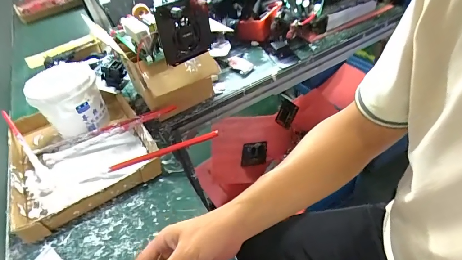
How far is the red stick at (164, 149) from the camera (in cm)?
49.0
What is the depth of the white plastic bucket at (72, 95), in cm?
60.2
